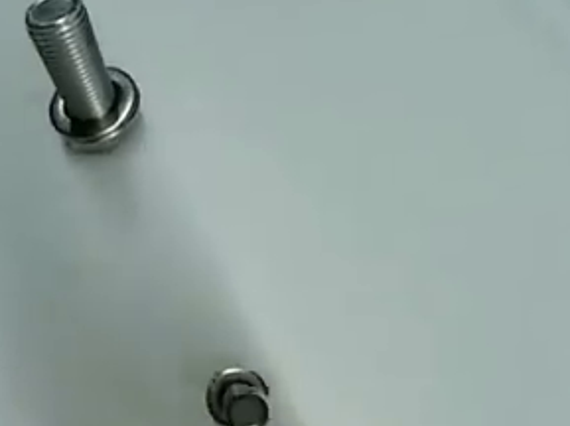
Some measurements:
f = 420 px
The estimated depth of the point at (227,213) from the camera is 0.155 metres.
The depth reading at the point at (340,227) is 0.160 metres.
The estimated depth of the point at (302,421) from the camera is 0.131 metres.
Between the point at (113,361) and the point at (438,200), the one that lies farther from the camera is the point at (438,200).
